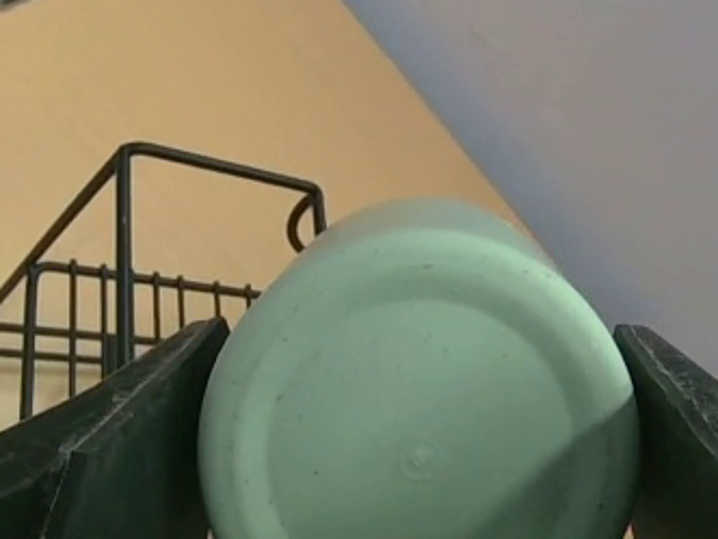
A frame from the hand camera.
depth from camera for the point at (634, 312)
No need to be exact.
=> 88 cm
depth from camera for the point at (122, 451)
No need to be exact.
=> 10 cm
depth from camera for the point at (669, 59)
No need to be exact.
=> 72 cm
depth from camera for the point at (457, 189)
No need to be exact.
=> 81 cm
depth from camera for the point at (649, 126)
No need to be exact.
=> 76 cm
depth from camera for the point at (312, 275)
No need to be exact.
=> 12 cm
